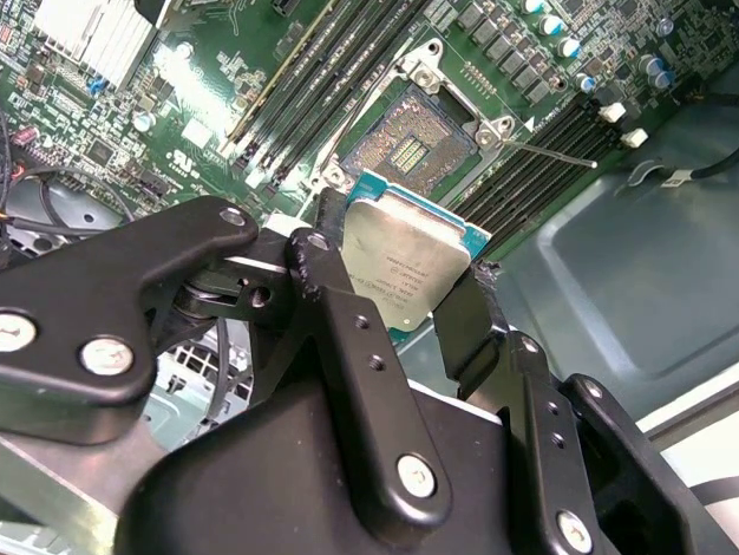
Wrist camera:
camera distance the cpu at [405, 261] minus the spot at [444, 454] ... 6.8 cm
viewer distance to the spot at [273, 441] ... 6.5 cm
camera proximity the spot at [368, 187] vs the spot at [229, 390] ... The spot at [368, 187]
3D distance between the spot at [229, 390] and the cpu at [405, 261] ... 23.6 cm
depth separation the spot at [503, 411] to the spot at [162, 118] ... 15.4 cm
